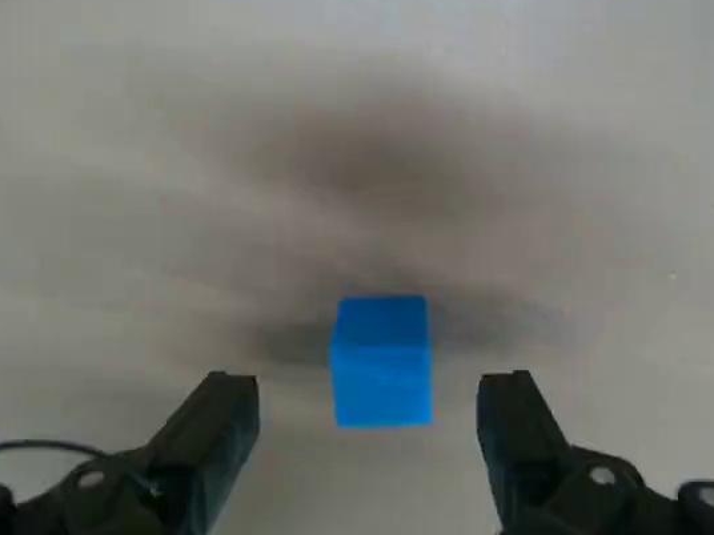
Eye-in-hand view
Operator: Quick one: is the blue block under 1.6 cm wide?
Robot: no
